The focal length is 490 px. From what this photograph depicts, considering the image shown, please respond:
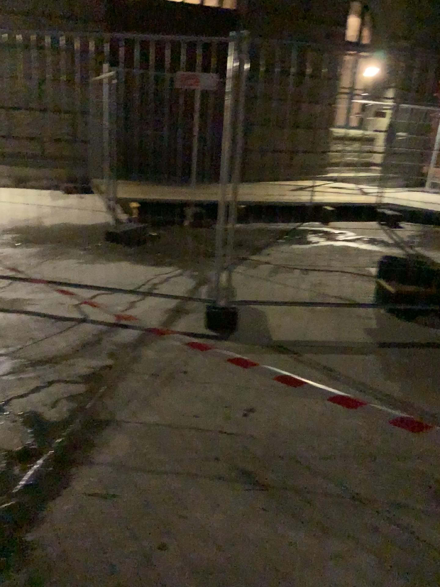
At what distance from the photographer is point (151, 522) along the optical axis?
5.76 ft

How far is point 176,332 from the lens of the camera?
11.1ft

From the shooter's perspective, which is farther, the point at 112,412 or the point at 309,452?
the point at 112,412

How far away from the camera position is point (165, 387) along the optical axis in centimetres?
269

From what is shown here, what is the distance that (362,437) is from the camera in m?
2.35

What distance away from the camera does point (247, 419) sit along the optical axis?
2.44 metres

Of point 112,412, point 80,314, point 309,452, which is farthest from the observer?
point 80,314

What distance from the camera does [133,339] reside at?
3.26 metres

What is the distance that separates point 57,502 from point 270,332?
6.62ft

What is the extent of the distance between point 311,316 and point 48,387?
6.62ft

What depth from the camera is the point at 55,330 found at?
330 centimetres

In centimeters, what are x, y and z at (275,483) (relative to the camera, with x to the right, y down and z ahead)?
(23, 81, 200)

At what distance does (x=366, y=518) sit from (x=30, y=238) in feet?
10.1

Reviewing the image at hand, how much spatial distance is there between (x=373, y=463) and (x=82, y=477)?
49.3 inches

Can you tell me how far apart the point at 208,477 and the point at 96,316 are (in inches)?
74.3

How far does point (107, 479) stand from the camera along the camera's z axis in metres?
1.97

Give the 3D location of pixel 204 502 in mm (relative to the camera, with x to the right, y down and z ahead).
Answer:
(-58, 825, 1870)

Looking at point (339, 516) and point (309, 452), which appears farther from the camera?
point (309, 452)

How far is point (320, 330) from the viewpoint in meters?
3.57

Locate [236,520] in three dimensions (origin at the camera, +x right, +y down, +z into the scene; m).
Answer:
(0.06, 0.86, 1.79)

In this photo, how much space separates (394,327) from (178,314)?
1621mm

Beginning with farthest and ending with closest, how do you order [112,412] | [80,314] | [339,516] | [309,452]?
[80,314] → [112,412] → [309,452] → [339,516]
